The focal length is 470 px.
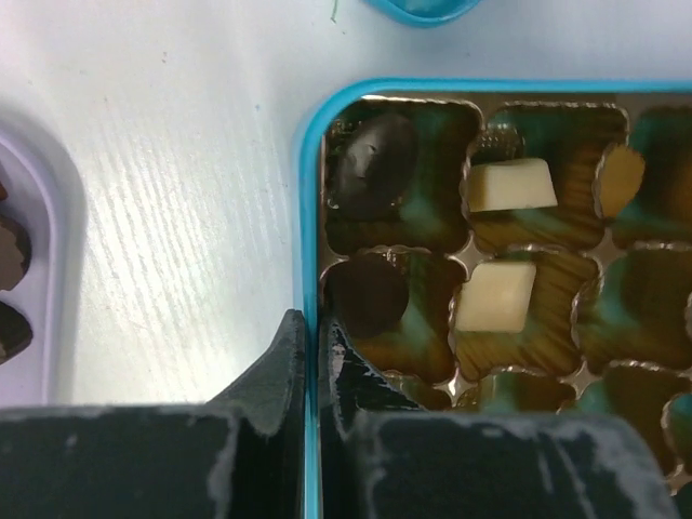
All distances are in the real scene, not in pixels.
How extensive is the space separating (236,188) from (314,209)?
0.103 ft

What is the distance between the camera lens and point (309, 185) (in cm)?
15.8

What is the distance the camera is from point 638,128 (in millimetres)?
163

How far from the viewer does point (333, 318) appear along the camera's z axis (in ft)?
0.427

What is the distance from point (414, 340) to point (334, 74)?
0.325 ft

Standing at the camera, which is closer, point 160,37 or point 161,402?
point 160,37

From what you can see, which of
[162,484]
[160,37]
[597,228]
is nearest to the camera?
[162,484]

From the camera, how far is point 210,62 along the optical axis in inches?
6.12

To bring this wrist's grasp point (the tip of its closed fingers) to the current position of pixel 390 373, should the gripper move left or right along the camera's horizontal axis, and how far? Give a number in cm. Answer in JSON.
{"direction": "right", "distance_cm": 2.6}

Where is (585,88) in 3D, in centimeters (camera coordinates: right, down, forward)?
(8.0, -5.7, 16.0)

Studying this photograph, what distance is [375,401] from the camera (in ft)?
0.258

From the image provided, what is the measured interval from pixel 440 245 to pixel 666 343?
3.76 inches

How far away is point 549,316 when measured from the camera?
0.580 ft

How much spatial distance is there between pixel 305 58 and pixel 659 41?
13.0 centimetres

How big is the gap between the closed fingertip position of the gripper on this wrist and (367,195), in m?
0.046

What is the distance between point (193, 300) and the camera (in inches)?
6.97

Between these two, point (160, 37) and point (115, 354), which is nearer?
point (160, 37)

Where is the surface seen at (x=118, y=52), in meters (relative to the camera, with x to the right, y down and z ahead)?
(-0.076, -0.069, 0.150)

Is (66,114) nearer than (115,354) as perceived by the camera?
Yes

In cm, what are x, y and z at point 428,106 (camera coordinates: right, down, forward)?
(2.8, -5.1, 15.9)

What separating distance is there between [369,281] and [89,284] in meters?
0.104

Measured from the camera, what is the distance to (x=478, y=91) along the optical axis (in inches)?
6.23

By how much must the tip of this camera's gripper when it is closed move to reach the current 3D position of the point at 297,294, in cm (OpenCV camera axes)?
(-0.9, -0.5, 3.3)

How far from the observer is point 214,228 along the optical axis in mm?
171

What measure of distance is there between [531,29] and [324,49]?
74 millimetres

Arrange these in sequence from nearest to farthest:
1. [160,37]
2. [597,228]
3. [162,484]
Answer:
[162,484] → [160,37] → [597,228]

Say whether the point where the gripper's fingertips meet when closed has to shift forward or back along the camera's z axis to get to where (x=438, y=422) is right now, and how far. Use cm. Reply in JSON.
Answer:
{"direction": "back", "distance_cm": 11.5}
